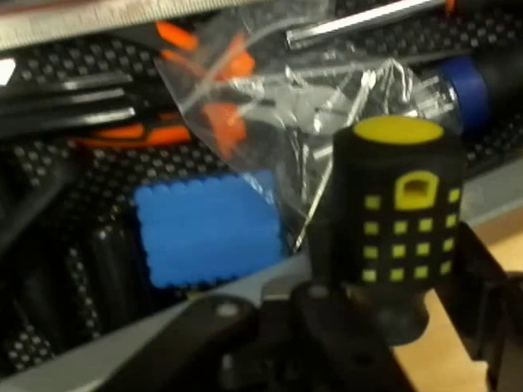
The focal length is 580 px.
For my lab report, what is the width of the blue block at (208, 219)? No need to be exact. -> 0.05 meters
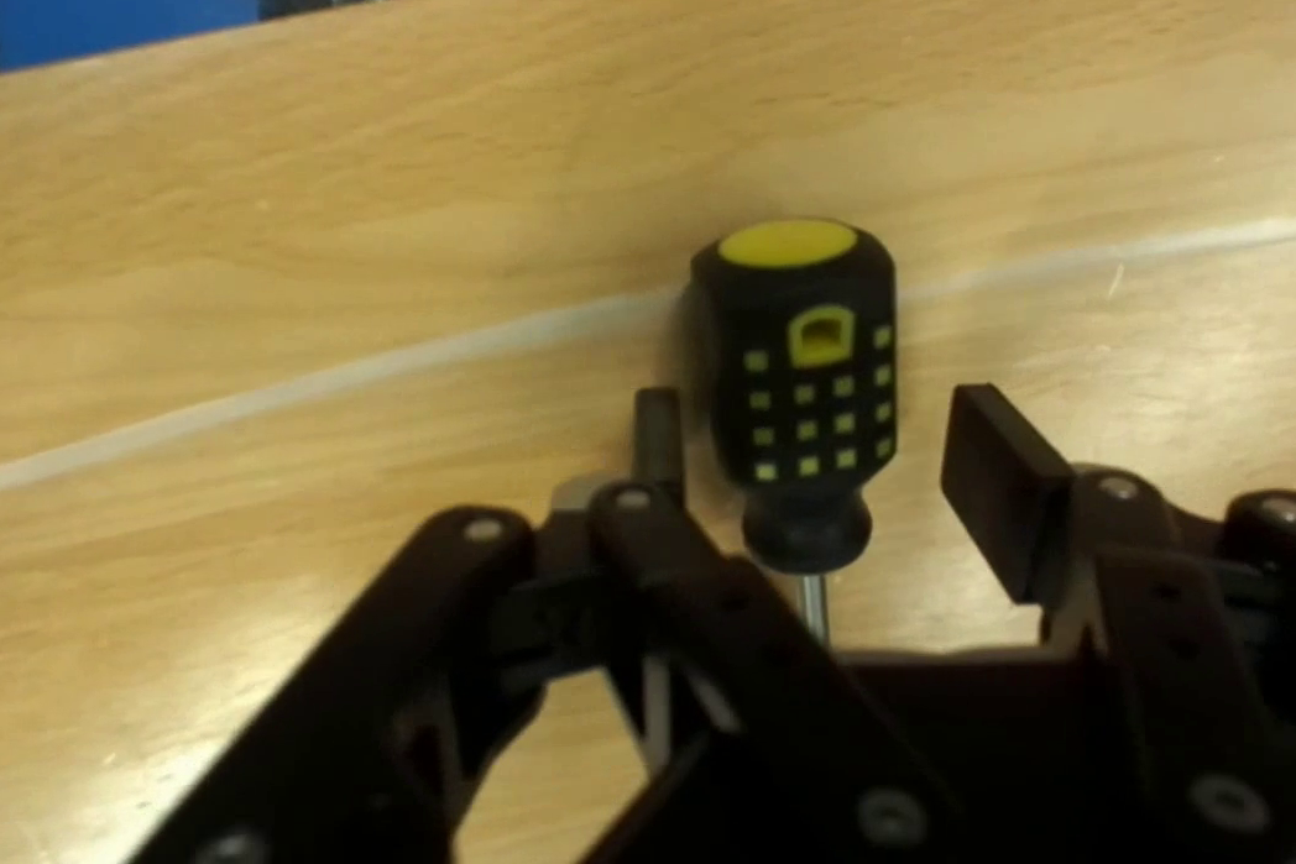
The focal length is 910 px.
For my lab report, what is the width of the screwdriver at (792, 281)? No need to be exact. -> 0.03 meters
